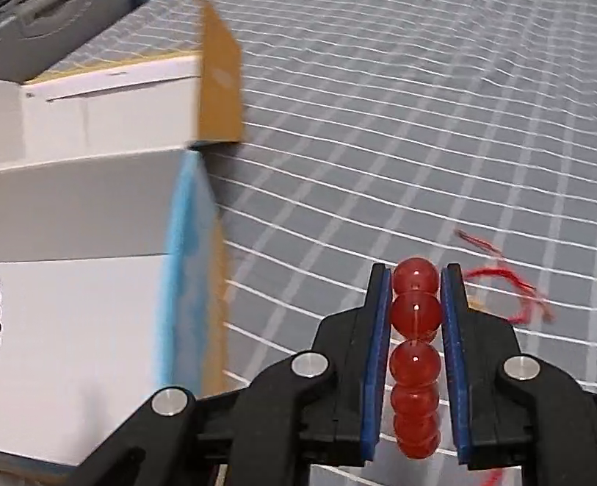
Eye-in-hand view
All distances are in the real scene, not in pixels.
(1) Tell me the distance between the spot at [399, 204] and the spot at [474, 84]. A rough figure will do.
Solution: 11 in
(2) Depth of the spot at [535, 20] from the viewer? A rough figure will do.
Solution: 28 in
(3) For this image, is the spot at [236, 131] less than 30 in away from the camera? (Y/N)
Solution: Y
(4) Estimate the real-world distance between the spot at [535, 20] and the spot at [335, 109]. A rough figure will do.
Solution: 19 in
